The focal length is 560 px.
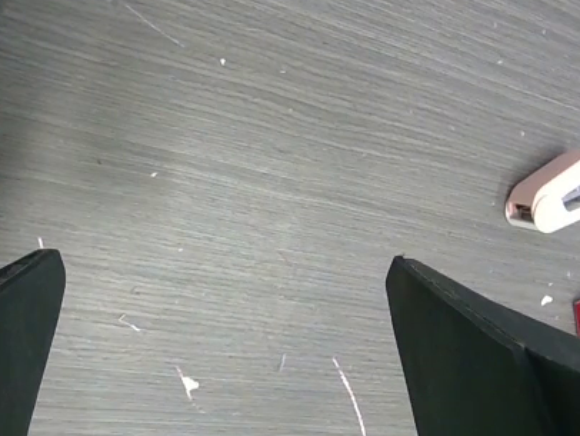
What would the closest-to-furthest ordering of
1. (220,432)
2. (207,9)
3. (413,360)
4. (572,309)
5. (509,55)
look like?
(413,360) < (207,9) < (220,432) < (509,55) < (572,309)

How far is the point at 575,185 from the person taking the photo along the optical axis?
40.3cm

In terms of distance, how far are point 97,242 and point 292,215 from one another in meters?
0.116

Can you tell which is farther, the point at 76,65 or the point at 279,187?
the point at 279,187

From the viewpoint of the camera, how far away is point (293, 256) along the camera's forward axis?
347 mm

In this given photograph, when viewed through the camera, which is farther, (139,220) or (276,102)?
(276,102)

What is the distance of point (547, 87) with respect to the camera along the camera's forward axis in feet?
1.342

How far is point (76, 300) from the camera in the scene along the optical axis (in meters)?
0.295

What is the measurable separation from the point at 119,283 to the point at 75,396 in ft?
0.224

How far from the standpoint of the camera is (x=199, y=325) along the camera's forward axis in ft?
1.077

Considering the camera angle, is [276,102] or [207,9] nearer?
[207,9]

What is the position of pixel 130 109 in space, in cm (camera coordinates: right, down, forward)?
(-8.5, -5.8, 28.9)

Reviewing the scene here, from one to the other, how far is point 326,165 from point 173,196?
9.6 centimetres

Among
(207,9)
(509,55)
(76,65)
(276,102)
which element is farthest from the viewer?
(509,55)

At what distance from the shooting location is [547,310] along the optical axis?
1.473 ft

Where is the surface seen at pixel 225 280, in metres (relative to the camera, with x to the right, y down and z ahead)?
(-0.039, 0.037, 0.330)

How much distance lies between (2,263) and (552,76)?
0.379m

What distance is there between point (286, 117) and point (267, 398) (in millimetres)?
175

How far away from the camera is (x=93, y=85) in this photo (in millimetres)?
278

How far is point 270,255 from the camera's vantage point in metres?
0.340

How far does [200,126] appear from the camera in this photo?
0.307 metres

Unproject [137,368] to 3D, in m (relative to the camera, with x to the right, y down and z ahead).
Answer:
(-0.087, 0.086, 0.316)

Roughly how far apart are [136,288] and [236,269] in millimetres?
60
